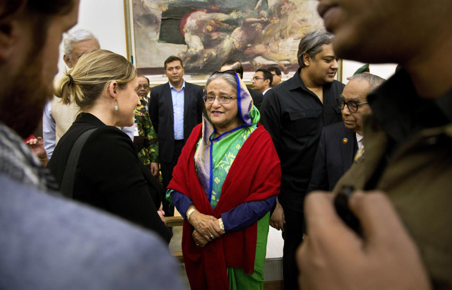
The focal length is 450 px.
**Question:** From end to end, how long is the woman's eyeglasses seen at <220, 99>? Measure in m.
**Answer:** 0.16 metres.

